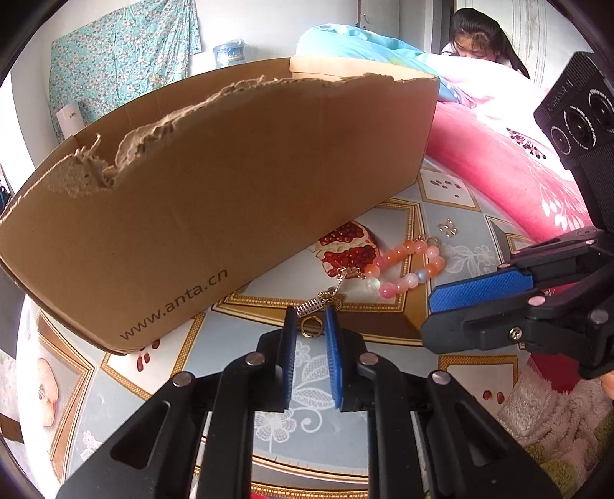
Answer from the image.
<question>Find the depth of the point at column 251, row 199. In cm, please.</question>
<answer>10.4 centimetres, roughly.</answer>
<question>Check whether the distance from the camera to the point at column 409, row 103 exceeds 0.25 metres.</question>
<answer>no</answer>
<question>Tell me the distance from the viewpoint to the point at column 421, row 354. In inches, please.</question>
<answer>4.4 inches or so.</answer>
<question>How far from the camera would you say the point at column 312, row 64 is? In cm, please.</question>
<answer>Maybe 21.8 centimetres.</answer>
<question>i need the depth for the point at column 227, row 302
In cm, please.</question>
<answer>Around 13.7 centimetres.</answer>
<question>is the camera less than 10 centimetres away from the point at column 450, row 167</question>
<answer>no</answer>
